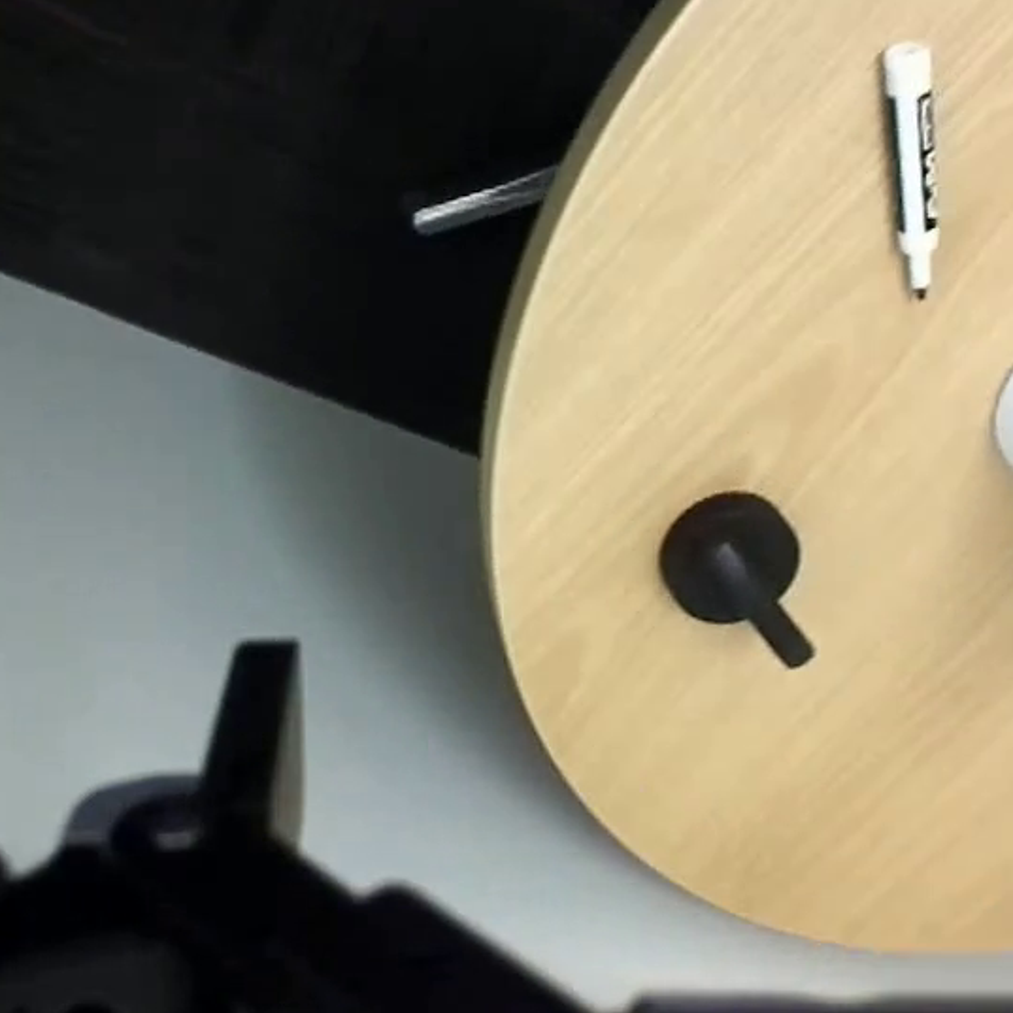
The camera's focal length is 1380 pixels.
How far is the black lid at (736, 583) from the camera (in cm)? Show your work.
Physical size ≈ 6.3 cm
Edges: (671, 592), (796, 575)
Apparent size = √((796 − 671)² + (592 − 575)²) = 126 px
Distance = focal length × physical size / apparent size = 1380 × 6.3 / 126 = 69.0 cm
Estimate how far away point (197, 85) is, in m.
1.231
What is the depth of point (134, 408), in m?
1.127
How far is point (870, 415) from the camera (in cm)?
68.4
